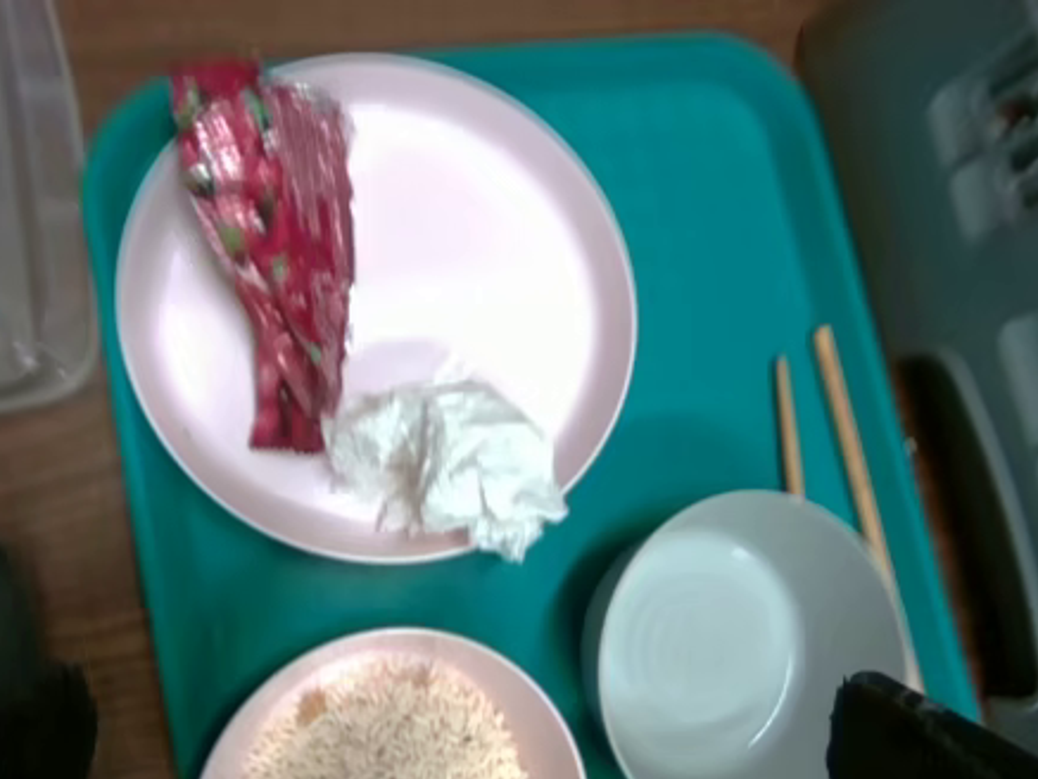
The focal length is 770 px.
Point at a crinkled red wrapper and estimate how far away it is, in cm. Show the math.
Position in the image: (260, 127)
Edge pixels: (253, 62), (294, 449)
Size in pixels = √((294 - 253)² + (449 - 62)²) = 389 px
Actual size ≈ 13.2 cm
Distance = focal length × actual size / size in pixels = 770 × 13.2 / 389 = 26.1 cm
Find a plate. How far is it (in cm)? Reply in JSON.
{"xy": [492, 293], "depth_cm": 30.2}
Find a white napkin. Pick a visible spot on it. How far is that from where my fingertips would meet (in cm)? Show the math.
Where the fingertips would meet: pixel (458, 702), depth ≈ 9.5 cm
White napkin: pixel (440, 452), depth ≈ 25.3 cm
Ahead = object depth - fingertip depth = 25.3 - 9.5 = 15.8 cm
Right of the fingertips ≈ -0.7 cm
Down from the fingertips ≈ -2.6 cm
Distance = √(ahead² + right² + down²) = √(15.8² + (-0.7)² + (-2.6)²) = 16.0 cm
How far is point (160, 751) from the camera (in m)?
0.26
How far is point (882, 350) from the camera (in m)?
0.35
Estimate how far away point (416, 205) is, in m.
0.30
